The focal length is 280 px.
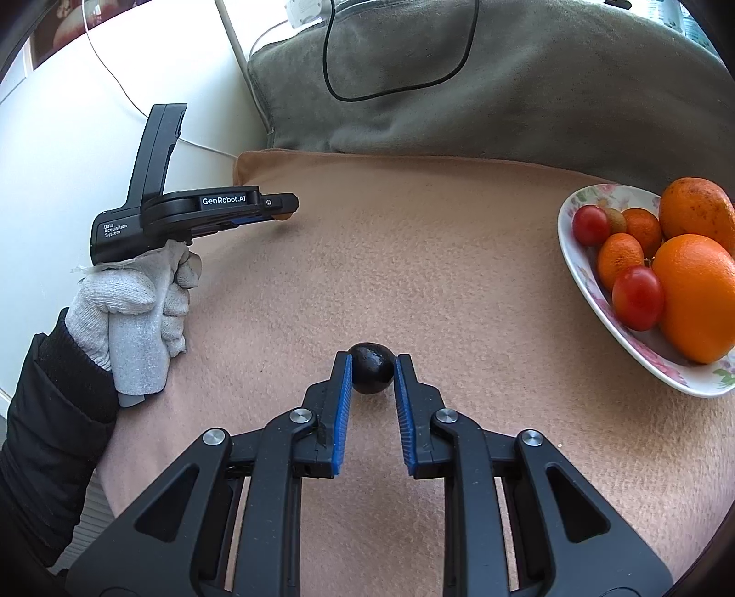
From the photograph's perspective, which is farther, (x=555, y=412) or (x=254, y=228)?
(x=254, y=228)

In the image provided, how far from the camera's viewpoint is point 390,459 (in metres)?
0.110

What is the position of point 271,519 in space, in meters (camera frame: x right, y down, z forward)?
(-0.019, 0.045, 0.040)

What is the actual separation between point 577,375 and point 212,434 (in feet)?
0.508

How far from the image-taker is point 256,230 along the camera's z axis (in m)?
0.286

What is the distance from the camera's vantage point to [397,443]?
11.4 cm

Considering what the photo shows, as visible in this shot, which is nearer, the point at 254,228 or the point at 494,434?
the point at 494,434

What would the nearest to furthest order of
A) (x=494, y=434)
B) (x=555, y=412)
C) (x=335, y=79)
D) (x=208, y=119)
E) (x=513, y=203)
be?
(x=494, y=434) → (x=555, y=412) → (x=513, y=203) → (x=335, y=79) → (x=208, y=119)

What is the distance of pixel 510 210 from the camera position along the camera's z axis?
0.660 ft

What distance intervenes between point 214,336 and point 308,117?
0.313 meters

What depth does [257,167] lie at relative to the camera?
1.246 feet

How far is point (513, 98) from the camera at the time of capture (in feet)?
0.561

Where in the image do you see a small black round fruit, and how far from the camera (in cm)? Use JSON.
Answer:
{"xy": [371, 366], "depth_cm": 11.9}

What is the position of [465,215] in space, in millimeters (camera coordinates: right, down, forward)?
(76, -59, 210)

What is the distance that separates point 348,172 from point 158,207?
9.10 inches

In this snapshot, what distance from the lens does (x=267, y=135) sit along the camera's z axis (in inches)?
16.03

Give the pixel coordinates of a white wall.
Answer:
(91, 137)

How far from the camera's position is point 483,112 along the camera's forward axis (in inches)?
7.68

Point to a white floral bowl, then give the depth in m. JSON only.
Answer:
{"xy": [583, 271], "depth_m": 0.120}

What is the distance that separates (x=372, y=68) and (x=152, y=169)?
225 millimetres
